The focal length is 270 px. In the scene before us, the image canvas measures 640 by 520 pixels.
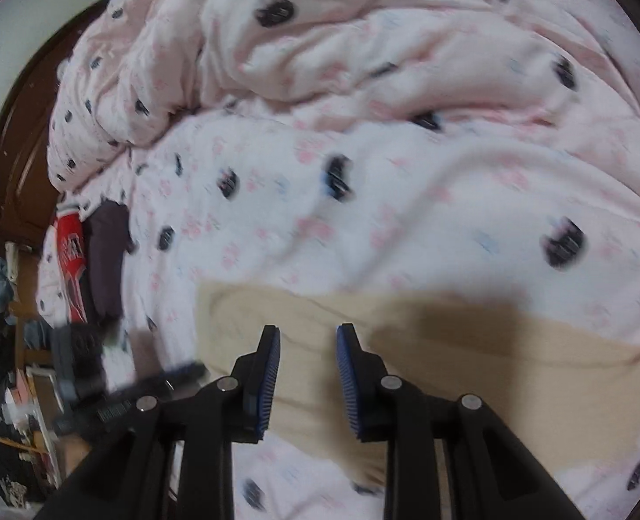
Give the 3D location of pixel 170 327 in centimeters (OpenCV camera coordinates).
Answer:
(-17.0, 7.7, 26.9)

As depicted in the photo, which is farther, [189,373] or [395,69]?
[189,373]

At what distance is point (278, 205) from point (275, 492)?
9.66 inches

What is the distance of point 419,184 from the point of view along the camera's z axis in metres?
0.145

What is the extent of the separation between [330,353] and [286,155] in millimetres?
149

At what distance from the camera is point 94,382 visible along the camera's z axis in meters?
0.184

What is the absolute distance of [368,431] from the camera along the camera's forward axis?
0.230 ft

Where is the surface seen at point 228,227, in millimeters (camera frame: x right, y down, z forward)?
(-88, -31, 249)

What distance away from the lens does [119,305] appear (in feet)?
1.023

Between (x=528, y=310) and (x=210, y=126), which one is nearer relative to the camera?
(x=528, y=310)

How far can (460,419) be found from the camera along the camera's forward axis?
0.065m

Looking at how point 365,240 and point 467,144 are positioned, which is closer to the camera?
point 467,144

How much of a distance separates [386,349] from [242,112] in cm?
31.1

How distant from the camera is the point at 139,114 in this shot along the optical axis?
12.14 inches

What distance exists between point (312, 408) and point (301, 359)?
1.53 inches

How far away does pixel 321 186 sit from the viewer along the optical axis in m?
0.179

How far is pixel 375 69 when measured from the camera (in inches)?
6.19
